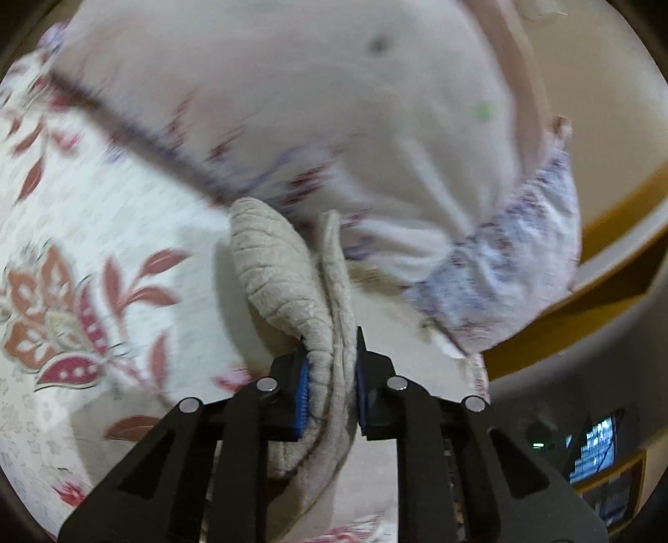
In camera coordinates, the point at column 371, row 456 has a depth of 0.19 m.
Relative to the camera, the point at column 304, row 361 sits at a depth of 0.10 m.
Of the point at column 292, row 206 and the point at column 191, row 138, the one in front from the camera's view is the point at column 191, row 138.
The real-world distance between the point at column 371, row 456 and the point at column 191, row 138 is approximately 0.29 m.
The distance between the lens and the point at column 412, row 138 is 0.16 m.
The distance of the point at column 292, row 206 from the point at column 370, row 343 is about 0.16 m.
From the lens, the point at column 335, row 191 is about 0.19 m away.
From where the picture was taken, the point at column 370, row 343 is about 0.27 m away.
